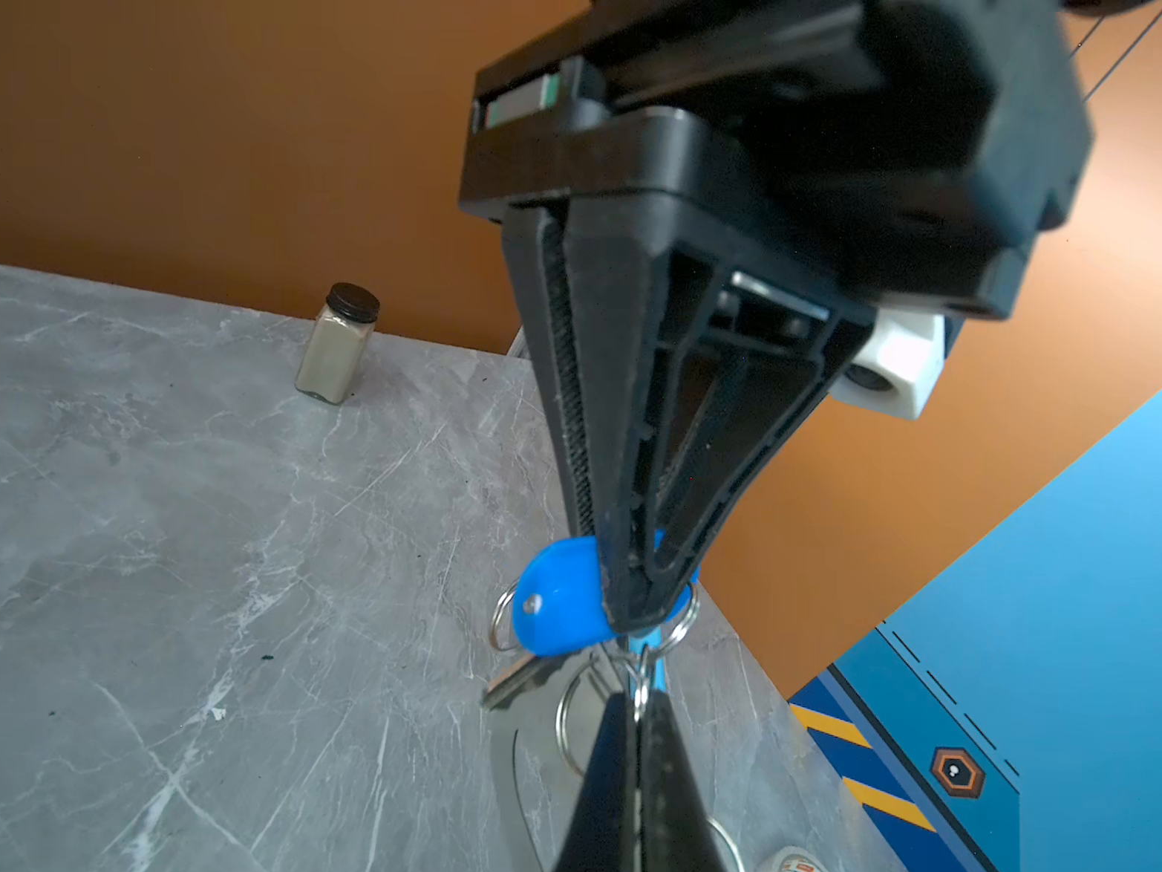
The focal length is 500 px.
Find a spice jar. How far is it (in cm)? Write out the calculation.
Pixel: (344, 326)
Endpoints: (315, 396), (359, 287)
Size in pixels = sqrt((359 - 315)^2 + (396 - 287)^2) = 118 px
True size ≈ 11.1 cm
Depth = focal length * true size / size in pixels = 500 * 11.1 / 118 = 47.0 cm
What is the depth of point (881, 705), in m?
0.54
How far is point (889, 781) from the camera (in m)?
0.53
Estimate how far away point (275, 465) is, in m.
0.42
